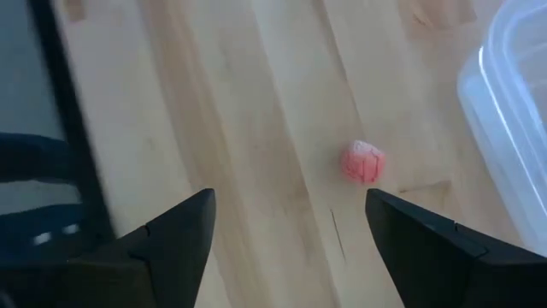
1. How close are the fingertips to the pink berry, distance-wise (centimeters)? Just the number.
6.6
